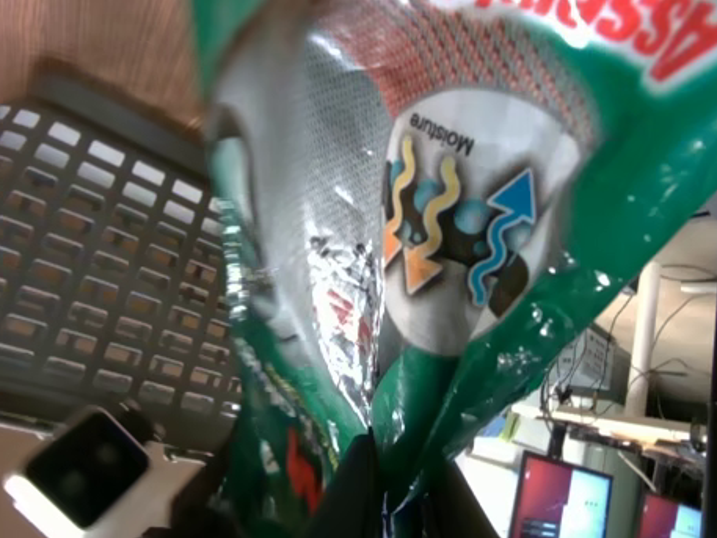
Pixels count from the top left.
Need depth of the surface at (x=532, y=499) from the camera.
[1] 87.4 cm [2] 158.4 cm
2
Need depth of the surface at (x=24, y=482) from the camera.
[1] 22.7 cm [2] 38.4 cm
1
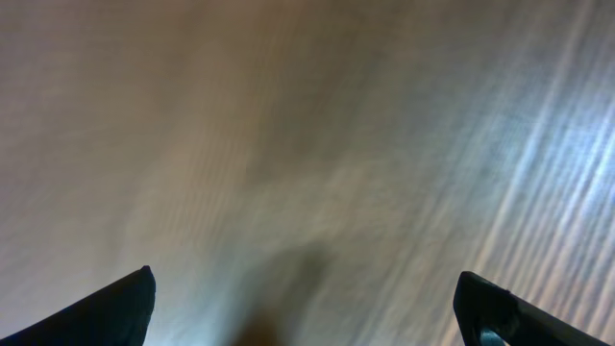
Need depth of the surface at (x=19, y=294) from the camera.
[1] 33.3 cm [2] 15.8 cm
2
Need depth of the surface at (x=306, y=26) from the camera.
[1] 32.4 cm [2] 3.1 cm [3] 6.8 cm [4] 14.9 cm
4
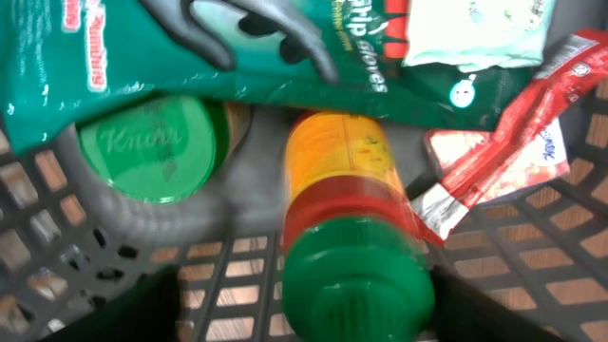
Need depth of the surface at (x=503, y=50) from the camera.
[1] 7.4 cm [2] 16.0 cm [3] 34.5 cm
2
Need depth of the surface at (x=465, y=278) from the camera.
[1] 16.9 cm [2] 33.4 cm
1
